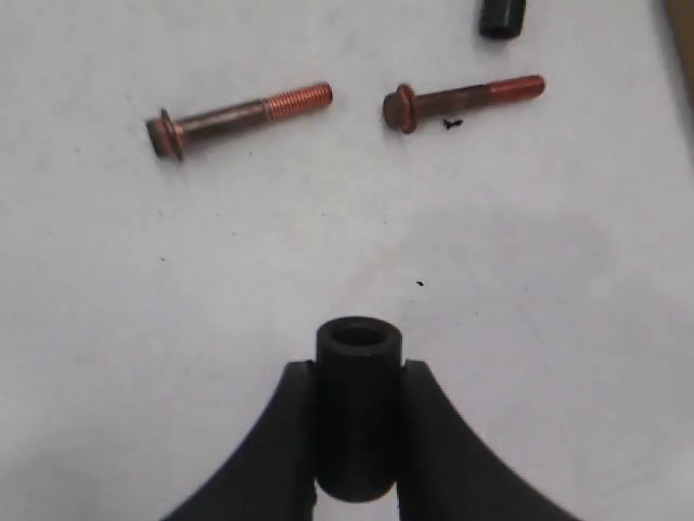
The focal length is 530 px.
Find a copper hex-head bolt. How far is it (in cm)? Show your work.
Pixel: (171, 136)
Opposite edges: (150, 138), (310, 111)
Size in the image = √((310 − 150)² + (138 − 111)²) = 162 px
True size ≈ 6.7 cm
Depth = focal length × true size / size in the image = 530 × 6.7 / 162 = 21.9 cm
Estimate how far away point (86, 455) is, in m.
0.236
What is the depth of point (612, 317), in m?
0.283
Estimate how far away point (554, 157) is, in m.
0.262
